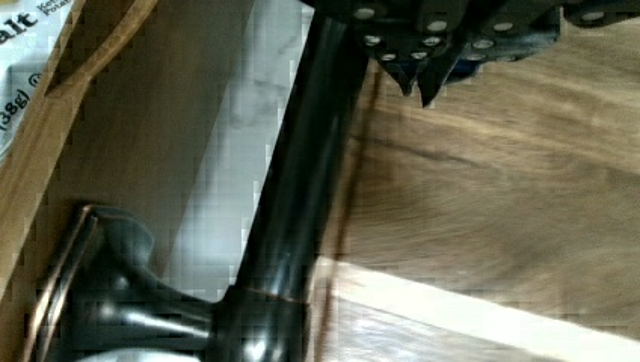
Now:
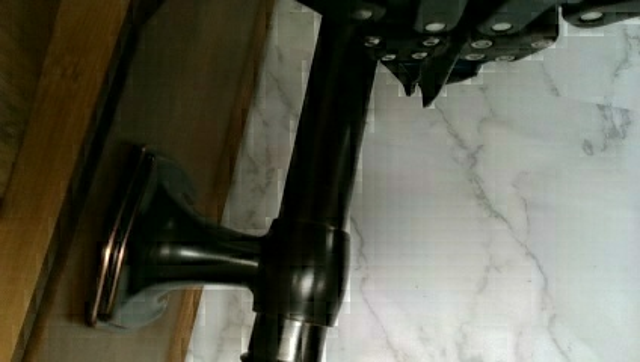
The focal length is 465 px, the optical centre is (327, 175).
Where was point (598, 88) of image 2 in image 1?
[262, 69]
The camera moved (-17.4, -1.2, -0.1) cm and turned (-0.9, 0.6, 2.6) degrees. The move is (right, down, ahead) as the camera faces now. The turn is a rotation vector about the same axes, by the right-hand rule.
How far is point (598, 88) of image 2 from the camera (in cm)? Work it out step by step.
In image 1: (262, 69)
Lens distortion: small
With the camera's turn undone = (262, 69) rotated by (0.9, -0.6, -2.6) degrees = (252, 64)
Disparity in x = 252 − 598 = -346 px
Pixels from centre = 252 − 327 = -75 px
Depth = (focal length × move right − pixels from centre × move ahead) / disparity = (465 × (-17.4) − (-75) × (-0.1)) / (-346) = (-8091 − 7.5) / (-346) = -8098.5 / (-346) = 23.4 cm
